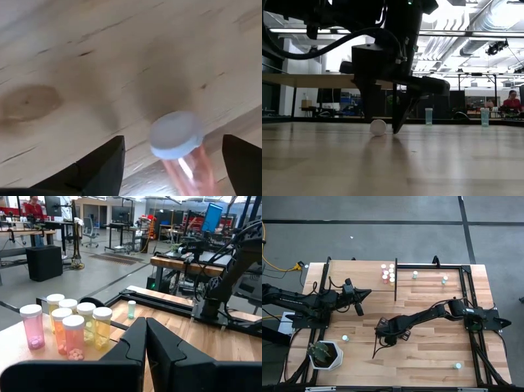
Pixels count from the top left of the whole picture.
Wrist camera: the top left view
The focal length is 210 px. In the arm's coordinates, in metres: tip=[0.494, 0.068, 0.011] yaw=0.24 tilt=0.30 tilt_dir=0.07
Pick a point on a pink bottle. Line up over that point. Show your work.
Pink bottle: pixel (187, 165)
Where the gripper would land: (177, 142)
Gap right in the picture ~ 0.006 m
Gap up in the picture ~ -0.015 m
Picture right, in the arm's axes = (cos(yaw), sin(yaw)) = (cos(0.24), sin(0.24)) = (0.971, 0.238)
Picture up, in the arm's axes = (-sin(yaw), cos(yaw)) = (-0.238, 0.971)
Move = gap right * picture right + gap up * picture up = 0.006 * (0.971, 0.238) + (-0.015) * (-0.238, 0.971) = (0.009, -0.013) m
New position = tip + move = (0.494, 0.068) + (0.009, -0.013) = (0.503, 0.055) m
Distance to move = sqrt(0.009**2 + (-0.013)**2) = 0.016 m
Lined up before moving (within 0.02 m)? 0.016 < 0.02, so yes
